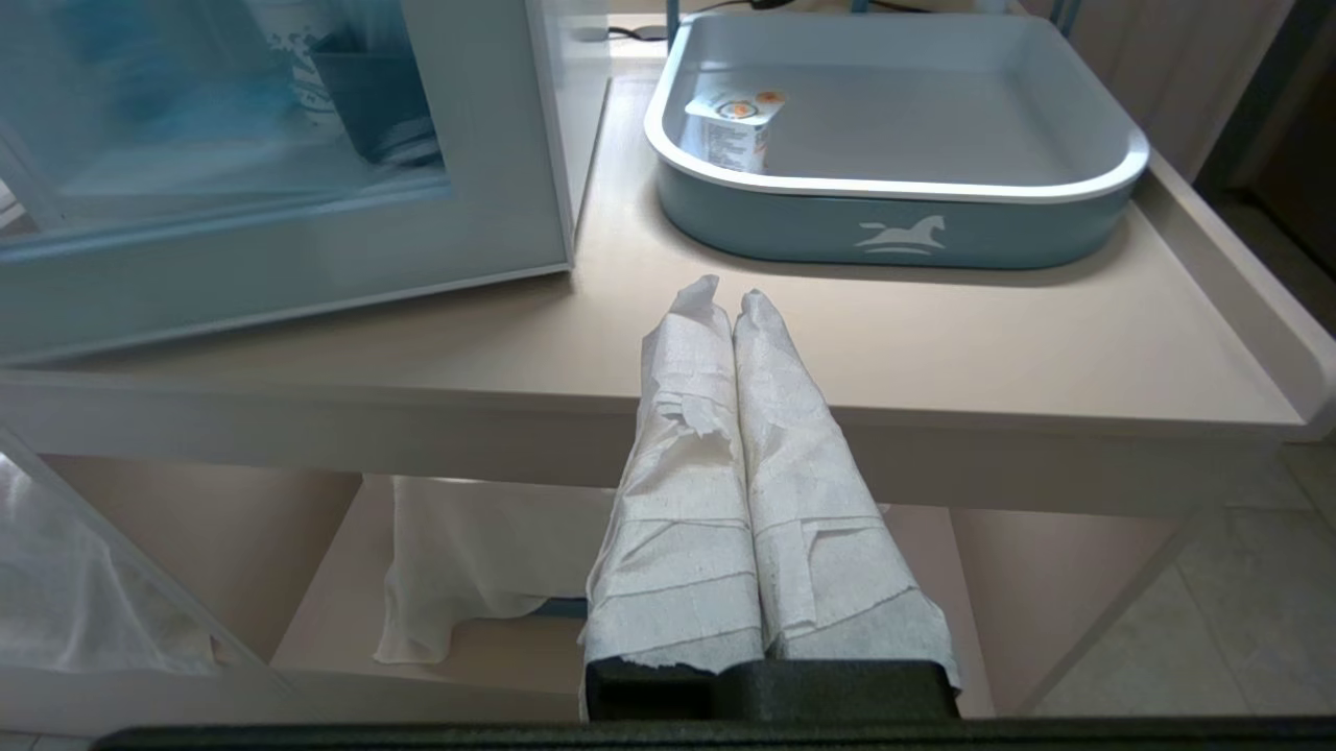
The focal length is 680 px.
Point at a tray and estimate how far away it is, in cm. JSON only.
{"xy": [957, 142], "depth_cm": 59.1}
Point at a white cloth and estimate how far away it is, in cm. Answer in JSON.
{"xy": [90, 622], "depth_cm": 79.6}
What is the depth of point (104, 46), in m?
0.49
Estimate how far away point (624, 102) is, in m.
0.66
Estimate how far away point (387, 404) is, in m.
0.41
